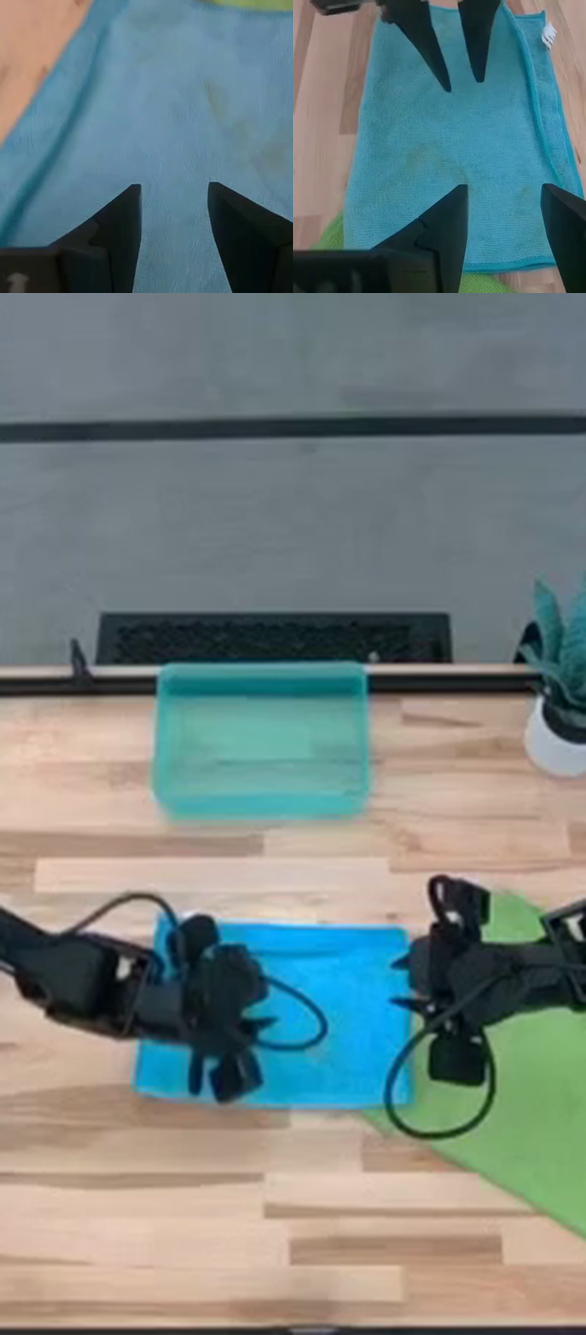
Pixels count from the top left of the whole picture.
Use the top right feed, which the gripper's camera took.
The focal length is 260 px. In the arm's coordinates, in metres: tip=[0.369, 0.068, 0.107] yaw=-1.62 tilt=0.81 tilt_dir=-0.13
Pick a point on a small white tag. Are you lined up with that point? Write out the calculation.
Small white tag: pixel (548, 35)
Spot straight below the gripper: (478, 233)
Offset right in the image ≈ 0.084 m
Offset up in the image ≈ 0.233 m
Image right, in the arm's axes = (cos(yaw), sin(yaw)) = (cos(-1.62), sin(-1.62)) = (-0.049, -0.999)
Image up, in the arm's axes = (-sin(yaw), cos(yaw)) = (0.999, -0.049)
Move = offset right · image right + offset up · image up = 0.084 · (-0.049, -0.999) + 0.233 · (0.999, -0.049) = (0.229, -0.095) m
New position = tip + move = (0.369, 0.068) + (0.229, -0.095) = (0.598, -0.027) m
Length of the move = √(0.229² + (-0.095)²) = 0.248 m
Lined up (within 0.02 m)? 0.248 ≥ 0.02, so no
